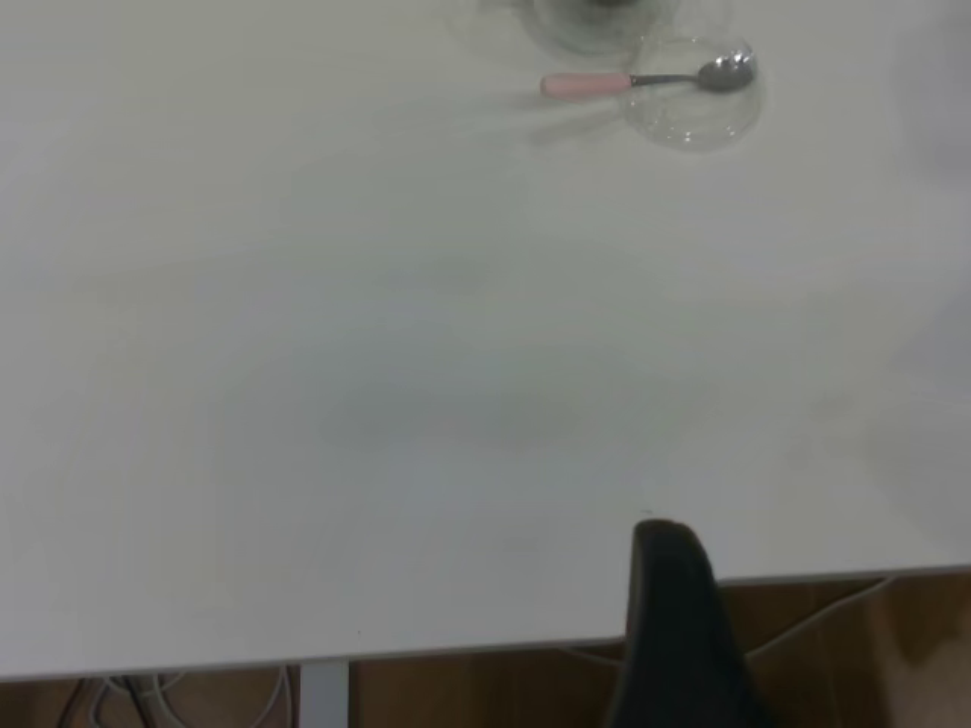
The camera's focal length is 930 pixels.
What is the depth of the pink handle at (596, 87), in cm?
57.9
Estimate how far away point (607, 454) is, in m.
0.482
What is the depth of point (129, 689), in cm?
119.4
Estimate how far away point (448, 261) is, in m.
0.531
